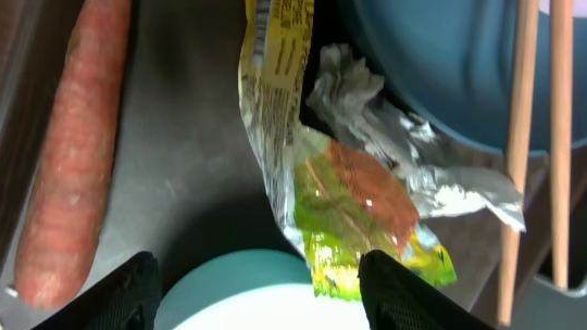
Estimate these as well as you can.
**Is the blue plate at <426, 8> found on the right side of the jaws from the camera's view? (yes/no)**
Yes.

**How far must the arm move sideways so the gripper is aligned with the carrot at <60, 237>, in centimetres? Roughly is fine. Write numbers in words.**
Left by seven centimetres.

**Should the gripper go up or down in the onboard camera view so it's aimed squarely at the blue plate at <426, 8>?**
Up.

